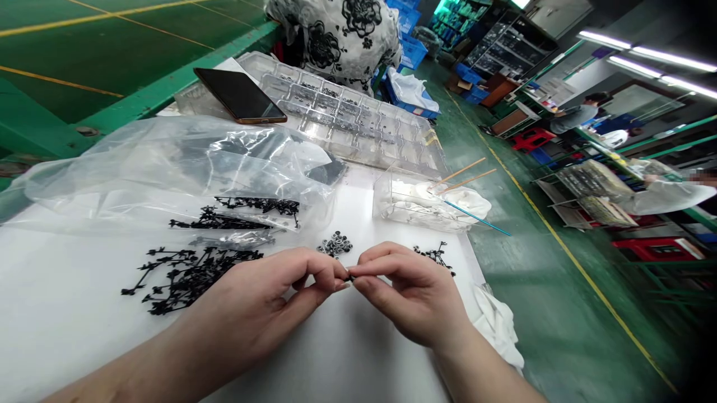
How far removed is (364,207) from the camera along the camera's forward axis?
0.316m

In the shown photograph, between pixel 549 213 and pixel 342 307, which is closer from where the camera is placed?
pixel 342 307

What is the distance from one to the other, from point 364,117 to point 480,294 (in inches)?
22.01

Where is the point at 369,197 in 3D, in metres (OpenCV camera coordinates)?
(0.026, -0.010, 0.333)

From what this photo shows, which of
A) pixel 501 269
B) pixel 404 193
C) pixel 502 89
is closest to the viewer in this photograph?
pixel 404 193

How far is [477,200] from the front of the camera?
340 millimetres

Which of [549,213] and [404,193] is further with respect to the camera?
[549,213]

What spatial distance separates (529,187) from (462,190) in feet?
12.866

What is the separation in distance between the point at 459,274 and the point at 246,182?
1.311ft

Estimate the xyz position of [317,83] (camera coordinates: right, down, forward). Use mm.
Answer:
(-100, -413, 458)

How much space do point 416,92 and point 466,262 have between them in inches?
68.82

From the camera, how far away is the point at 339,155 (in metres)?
0.360

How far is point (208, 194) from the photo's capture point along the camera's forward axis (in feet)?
0.753

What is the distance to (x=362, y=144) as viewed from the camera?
1.421 feet

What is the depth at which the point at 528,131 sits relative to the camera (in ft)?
11.585

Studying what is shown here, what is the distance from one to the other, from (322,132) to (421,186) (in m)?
0.260

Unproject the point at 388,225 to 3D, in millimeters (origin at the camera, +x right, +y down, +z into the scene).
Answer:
(57, 58, 307)

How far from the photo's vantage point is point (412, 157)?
42.7 centimetres

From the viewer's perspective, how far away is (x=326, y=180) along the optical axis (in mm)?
258

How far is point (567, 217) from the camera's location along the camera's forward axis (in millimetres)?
2881

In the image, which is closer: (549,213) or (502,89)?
(549,213)

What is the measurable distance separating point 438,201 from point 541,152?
19.310ft

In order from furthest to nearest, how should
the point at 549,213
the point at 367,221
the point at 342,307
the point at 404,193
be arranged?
the point at 549,213 > the point at 404,193 > the point at 367,221 > the point at 342,307
